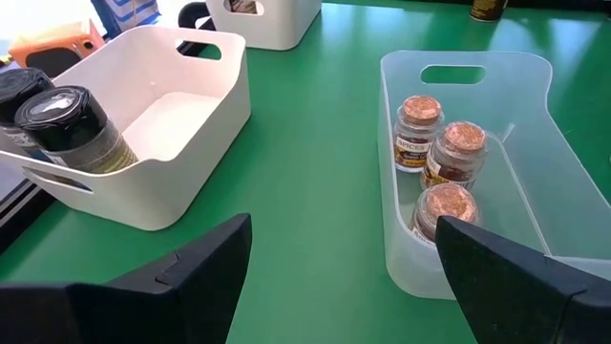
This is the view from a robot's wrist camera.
How much more forward travel do the fingers need to be level with the lid near (62, 118)? (in cm) -> 9.2 cm.
Quick one: lateral offset from the jaws to the lid near (62, 118)? (in cm) -> From here, 16.2 cm left.
If we only count the gripper's forward direction, how far is the translucent tray near (544, 205) from the fingertips? (in cm) -> About 12.2 cm along the axis.
Along the gripper's forward direction, how far do the fingertips have left to the tan-lidded jar near (418, 122)? (in cm) -> I'd say 14.6 cm.
By how much should the gripper move forward to bring its tips level with the white bin near (173, 96)? (in cm) -> Still 28.6 cm.
gripper to the tan-lidded jar near (418, 122): go left or go right? -> I'd say right.
